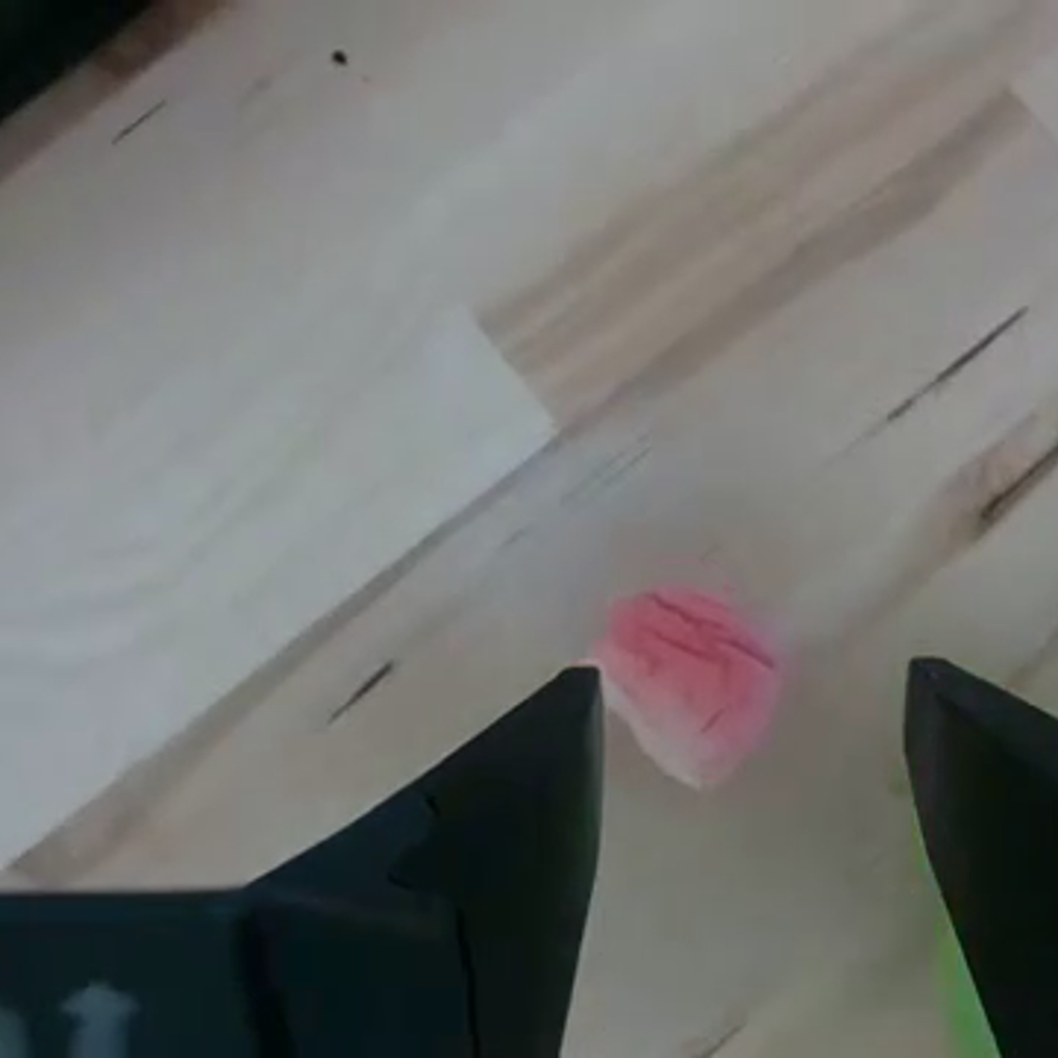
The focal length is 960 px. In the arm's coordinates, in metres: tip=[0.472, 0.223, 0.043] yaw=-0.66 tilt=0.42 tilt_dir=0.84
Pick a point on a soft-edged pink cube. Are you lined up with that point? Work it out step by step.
Soft-edged pink cube: at (683, 656)
Where the gripper would land: (725, 683)
Offset right in the picture ≈ -0.006 m
Offset up in the picture ≈ 0.004 m
Picture right, in the arm's axes = (cos(yaw), sin(yaw)) = (cos(-0.66), sin(-0.66)) = (0.790, -0.613)
Picture up, in the arm's axes = (-sin(yaw), cos(yaw)) = (0.613, 0.790)
Move = offset right · picture right + offset up · picture up = -0.006 · (0.790, -0.613) + 0.004 · (0.613, 0.790) = (-0.002, 0.007) m
New position = tip + move = (0.472, 0.223) + (-0.002, 0.007) = (0.470, 0.230) m
Length of the move = √((-0.002)² + 0.007²) = 0.007 m
Lined up (within 0.02 m)? 0.007 < 0.02, so yes
